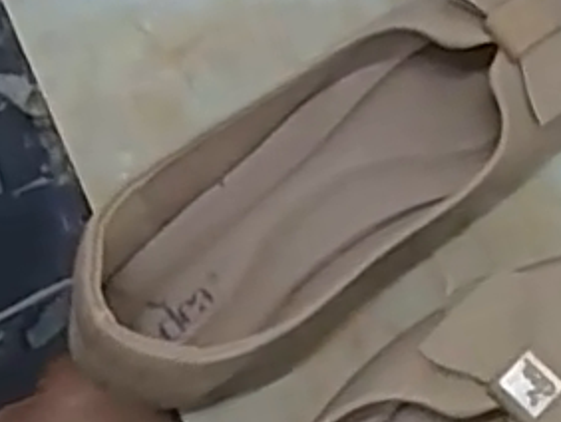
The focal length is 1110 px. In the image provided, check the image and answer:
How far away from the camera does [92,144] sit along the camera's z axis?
1.567 feet

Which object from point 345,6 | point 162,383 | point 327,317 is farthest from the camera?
point 345,6

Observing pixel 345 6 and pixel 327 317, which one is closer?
pixel 327 317

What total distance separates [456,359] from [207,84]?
170 millimetres

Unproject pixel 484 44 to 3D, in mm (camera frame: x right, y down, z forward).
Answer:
(78, -64, 420)

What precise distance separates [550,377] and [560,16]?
13.7cm

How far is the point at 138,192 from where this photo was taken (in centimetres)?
40.6

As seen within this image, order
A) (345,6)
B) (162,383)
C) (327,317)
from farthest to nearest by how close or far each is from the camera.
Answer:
(345,6) > (327,317) > (162,383)

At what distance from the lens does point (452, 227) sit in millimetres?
442

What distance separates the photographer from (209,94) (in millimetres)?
476

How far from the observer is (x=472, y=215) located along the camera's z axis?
44.2 centimetres

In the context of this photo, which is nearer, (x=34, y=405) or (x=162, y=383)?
(x=162, y=383)

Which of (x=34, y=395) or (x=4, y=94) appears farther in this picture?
(x=4, y=94)

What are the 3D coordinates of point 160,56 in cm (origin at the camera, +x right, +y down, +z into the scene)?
(-5.2, -6.7, 48.7)

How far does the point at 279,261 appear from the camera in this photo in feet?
1.418

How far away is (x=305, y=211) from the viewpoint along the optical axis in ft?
1.434

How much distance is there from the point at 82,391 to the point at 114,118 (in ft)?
0.373

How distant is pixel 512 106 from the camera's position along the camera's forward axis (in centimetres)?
41.0

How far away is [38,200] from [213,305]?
101 mm

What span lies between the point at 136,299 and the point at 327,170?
89 mm

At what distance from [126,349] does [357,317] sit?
0.315 feet

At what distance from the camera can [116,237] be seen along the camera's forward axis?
0.411 meters

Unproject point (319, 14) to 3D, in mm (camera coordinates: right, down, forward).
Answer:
(17, -85, 480)
